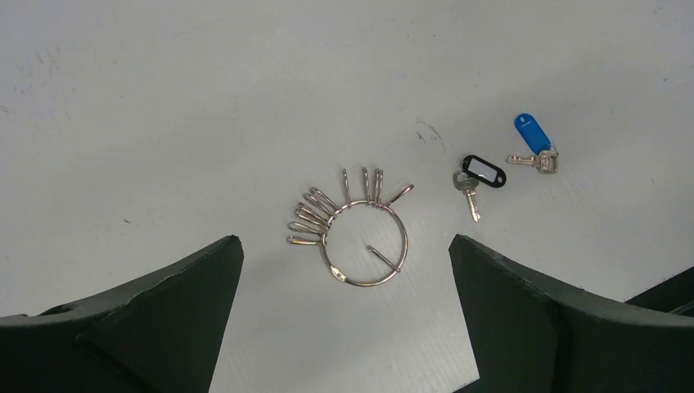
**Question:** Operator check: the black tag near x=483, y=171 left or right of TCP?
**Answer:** Right!

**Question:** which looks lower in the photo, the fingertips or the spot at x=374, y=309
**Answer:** The spot at x=374, y=309 is lower in the photo.

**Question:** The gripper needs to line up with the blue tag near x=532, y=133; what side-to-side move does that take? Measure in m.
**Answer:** 0.190 metres right, roughly.

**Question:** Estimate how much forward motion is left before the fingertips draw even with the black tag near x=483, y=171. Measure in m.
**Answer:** Roughly 0.170 metres ahead of the tips.

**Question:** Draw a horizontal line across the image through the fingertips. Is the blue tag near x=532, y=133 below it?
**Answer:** No.

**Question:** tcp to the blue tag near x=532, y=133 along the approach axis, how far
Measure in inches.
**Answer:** Approximately 8.3 inches.

